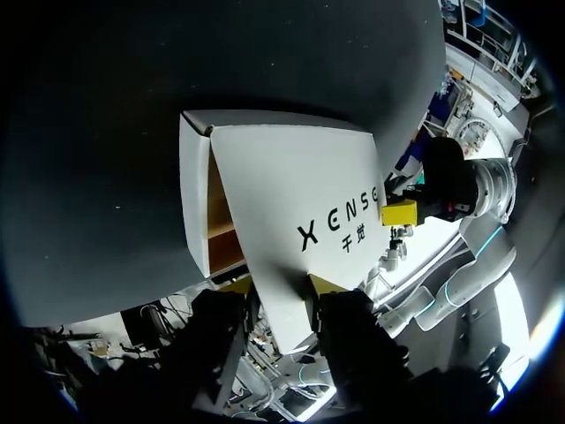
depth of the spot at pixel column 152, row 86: 6.8 cm
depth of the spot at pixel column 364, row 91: 18.9 cm
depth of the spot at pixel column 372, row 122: 25.5 cm
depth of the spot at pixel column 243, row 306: 7.9 cm
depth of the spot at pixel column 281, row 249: 10.9 cm
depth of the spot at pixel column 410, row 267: 407.8 cm
